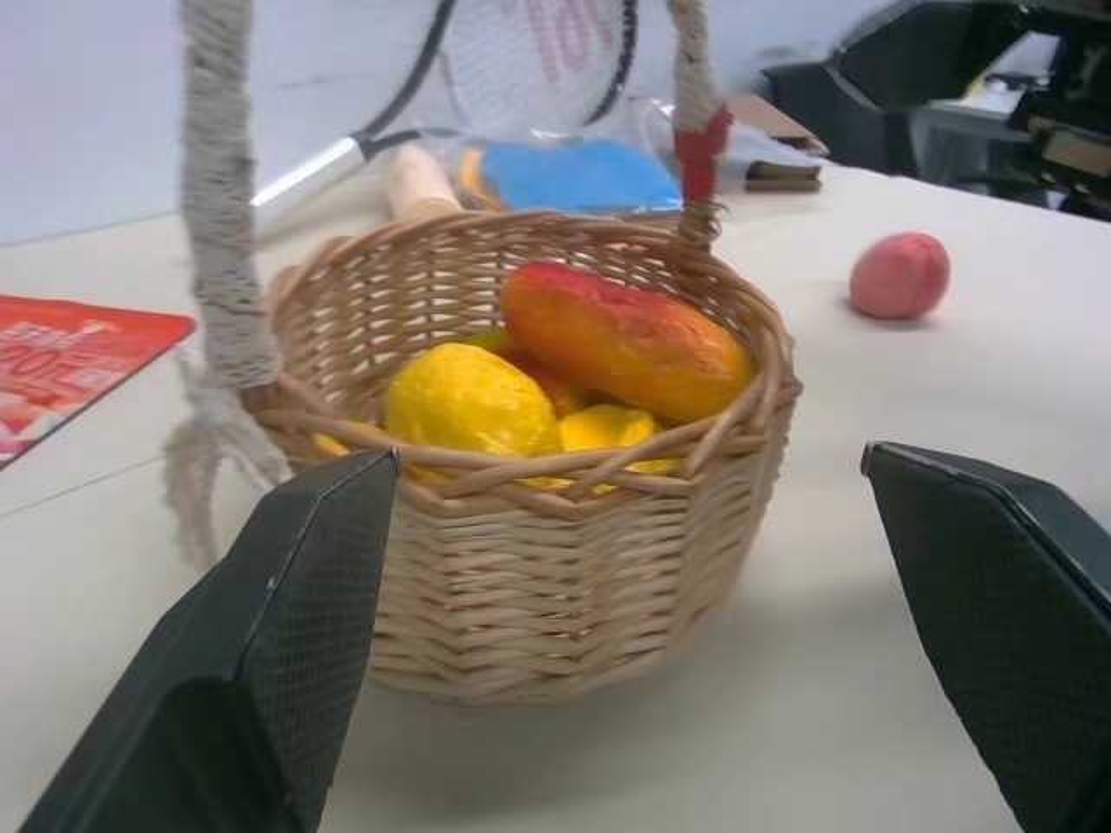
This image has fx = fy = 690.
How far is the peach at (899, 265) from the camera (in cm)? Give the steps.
True size ≈ 6.0 cm
Edges: (899, 233), (899, 320)
Size in pixels = 320 - 233 = 87 px
Depth = focal length · true size / size in pixels = 690 · 6.0 / 87 = 47.6 cm
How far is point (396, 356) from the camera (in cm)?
32.1
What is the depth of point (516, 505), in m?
0.179
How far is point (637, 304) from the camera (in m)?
0.283
